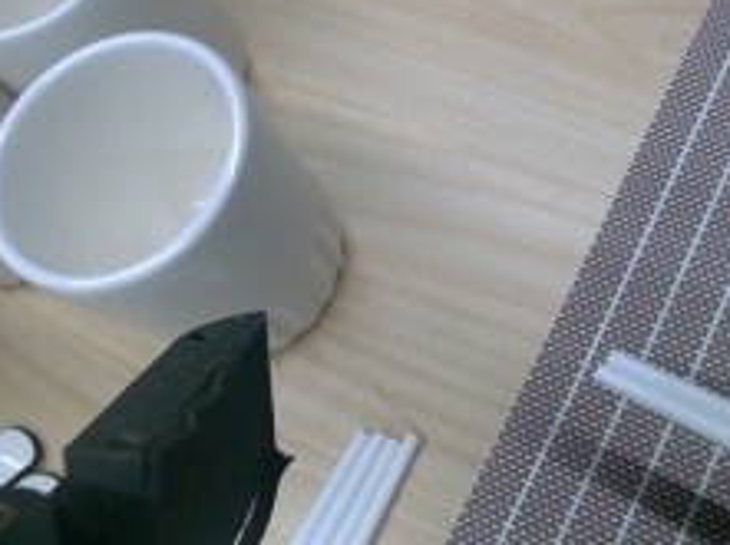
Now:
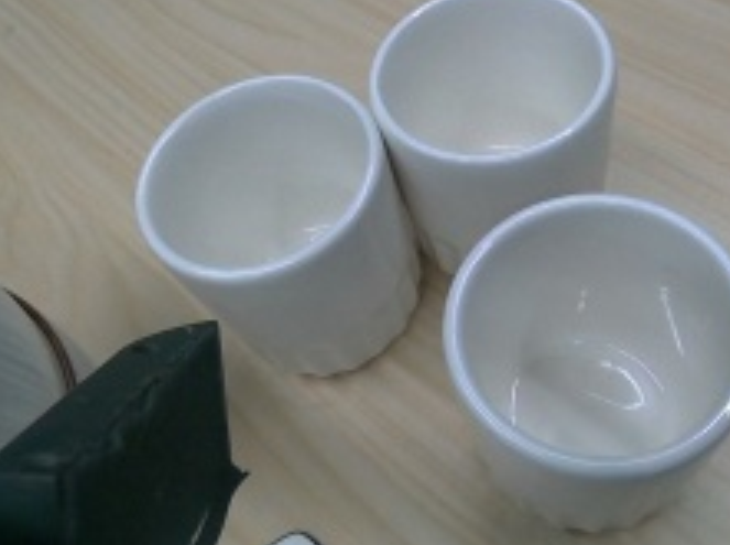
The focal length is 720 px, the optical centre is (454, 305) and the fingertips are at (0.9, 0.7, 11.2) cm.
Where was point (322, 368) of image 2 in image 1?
[11, 276]
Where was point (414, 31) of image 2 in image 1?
out of view
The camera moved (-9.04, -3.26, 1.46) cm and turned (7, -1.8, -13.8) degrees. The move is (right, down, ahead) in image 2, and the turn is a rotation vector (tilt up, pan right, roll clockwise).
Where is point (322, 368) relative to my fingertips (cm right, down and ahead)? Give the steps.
In image 1: (11, 276)
Lens distortion: small
Corrected for the turn = (11, 276) rotated by (-7, 1.8, 13.8) degrees = (53, 263)
Shift in x = 53 - 322 = -269 px
Pixels from centre = 53 - 454 = -401 px
Depth = (focal length * move right - pixels from centre * move ahead) / shift = (720 * (-9.04) - (-401) * 1.46) / (-269) = (-6508.8 - (-585.46)) / (-269) = -5923.34 / (-269) = 22.0 cm
Right of the camera = (x - centre x) * depth / focal length = (322 - 454) * 22.0 / 720 = -4.0 cm
Down from the camera = (y - centre y) * depth / focal length = (368 - 305) * 22.0 / 720 = 1.9 cm
Offset = (right, down, depth) - fingertips = (-4.0, 1.9, 22.0) - (0.9, 0.7, 11.2) = (-4.9, 1.2, 10.8) cm
Between the fingers? no
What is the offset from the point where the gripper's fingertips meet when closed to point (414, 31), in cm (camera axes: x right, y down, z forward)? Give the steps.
In image 1: out of view, so can't triangulate
Estimated depth: about 19.1 cm
Right of the camera = (x - centre x) * depth / focal length = (414 - 454) * 19.1 / 720 = -1.1 cm
Down from the camera = (y - centre y) * depth / focal length = (31 - 305) * 19.1 / 720 = -7.3 cm
Offset = (right, down, depth) - fingertips = (-1.1, -7.3, 19.1) - (0.9, 0.7, 11.2) = (-2.0, -8.0, 7.9) cm
Between the fingers? no
